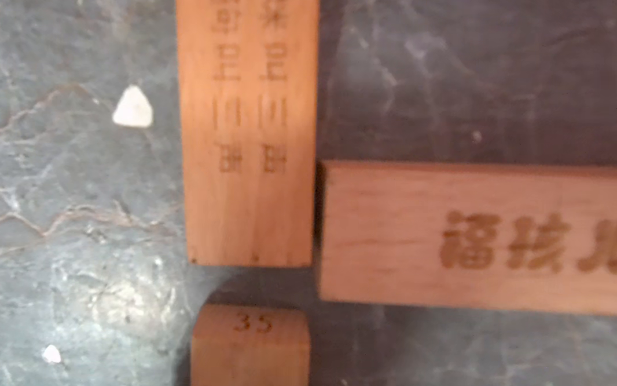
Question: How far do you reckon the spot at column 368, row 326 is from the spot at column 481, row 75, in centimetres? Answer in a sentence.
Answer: The spot at column 368, row 326 and the spot at column 481, row 75 sit about 5.7 cm from each other.

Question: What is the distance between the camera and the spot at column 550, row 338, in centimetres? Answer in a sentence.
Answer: Measured from the camera, the spot at column 550, row 338 is 10.0 cm away.

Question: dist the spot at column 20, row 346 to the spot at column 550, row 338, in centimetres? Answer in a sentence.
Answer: In the real scene, the spot at column 20, row 346 and the spot at column 550, row 338 are separated by 13.0 cm, point to point.

